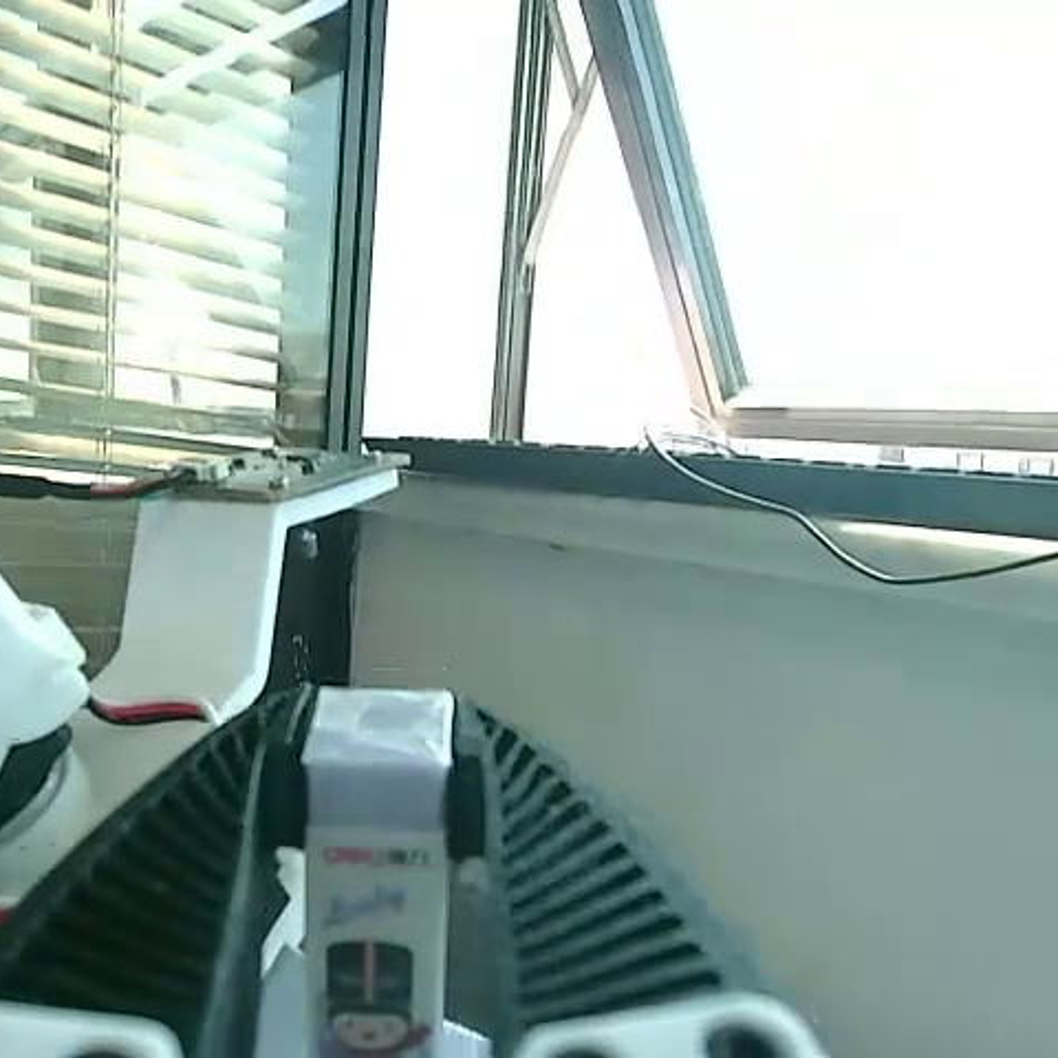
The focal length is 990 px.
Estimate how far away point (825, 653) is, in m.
0.483
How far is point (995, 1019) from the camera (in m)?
0.431
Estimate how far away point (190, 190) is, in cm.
69.9
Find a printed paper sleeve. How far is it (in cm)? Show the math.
Pixel: (375, 849)
Opposite edges: (307, 942), (444, 945)
Span in pixels = √((444 - 307)² + (945 - 942)²) = 137 px
Actual span ≈ 1.7 cm
Depth = focal length × actual span / span in pixels = 990 × 1.7 / 137 = 12.3 cm
